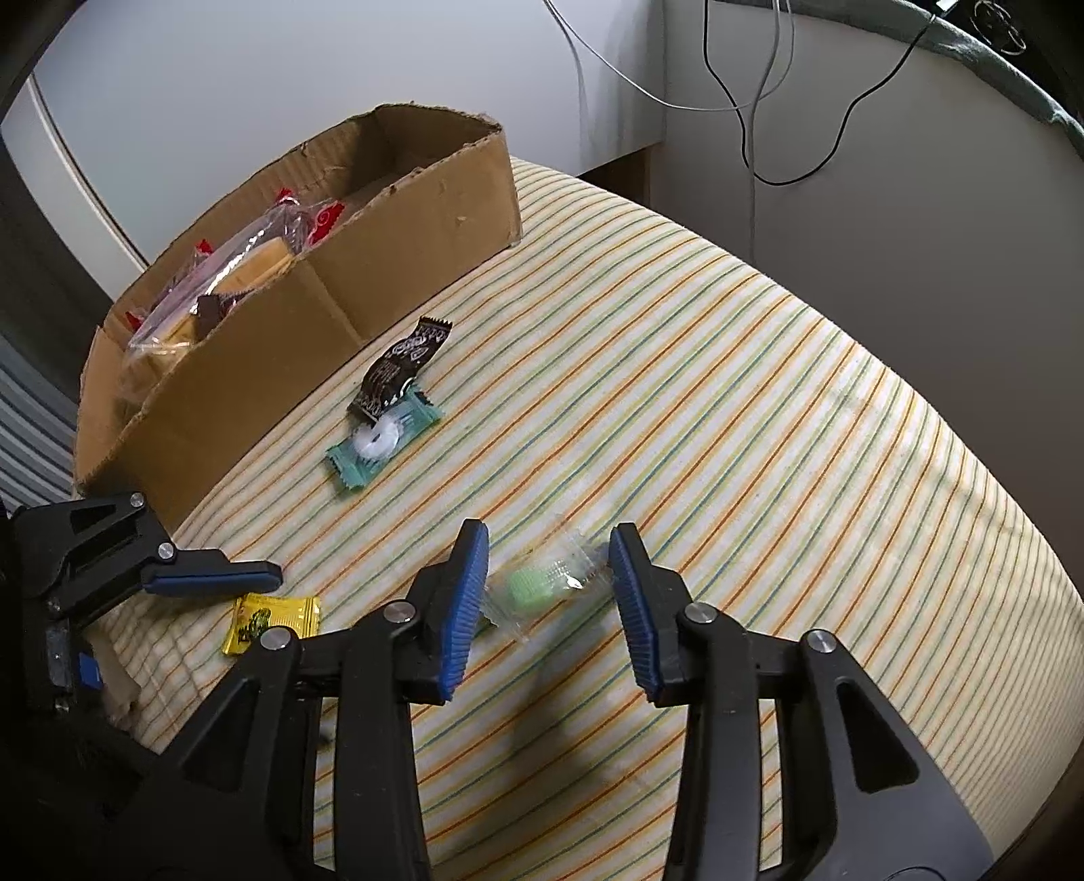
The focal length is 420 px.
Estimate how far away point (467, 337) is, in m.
0.172
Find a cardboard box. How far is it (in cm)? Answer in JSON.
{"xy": [305, 318], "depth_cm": 14.0}
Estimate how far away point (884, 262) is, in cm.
33.4
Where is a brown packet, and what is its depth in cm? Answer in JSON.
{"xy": [400, 366], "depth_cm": 15.4}
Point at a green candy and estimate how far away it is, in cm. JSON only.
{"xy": [542, 586], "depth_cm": 12.1}
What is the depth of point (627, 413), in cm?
14.5
